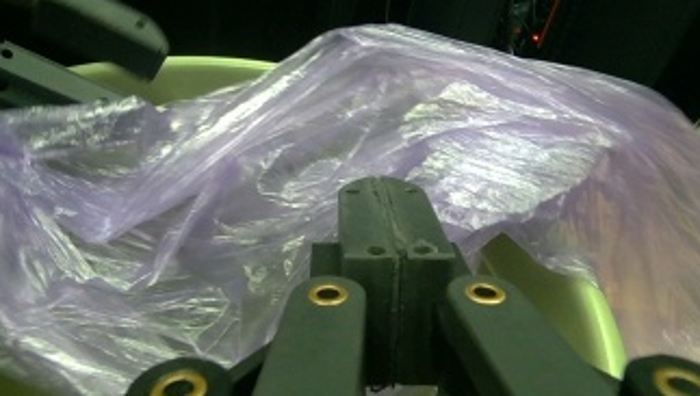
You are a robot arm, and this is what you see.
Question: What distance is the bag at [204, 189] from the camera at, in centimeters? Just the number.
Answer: 13.4

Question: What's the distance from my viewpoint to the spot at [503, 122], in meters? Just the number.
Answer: 0.131

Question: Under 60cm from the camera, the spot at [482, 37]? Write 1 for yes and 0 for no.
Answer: 0

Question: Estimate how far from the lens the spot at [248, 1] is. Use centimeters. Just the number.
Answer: 143.6

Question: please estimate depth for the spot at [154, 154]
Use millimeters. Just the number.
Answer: 139

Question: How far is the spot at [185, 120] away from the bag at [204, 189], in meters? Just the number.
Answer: 0.033

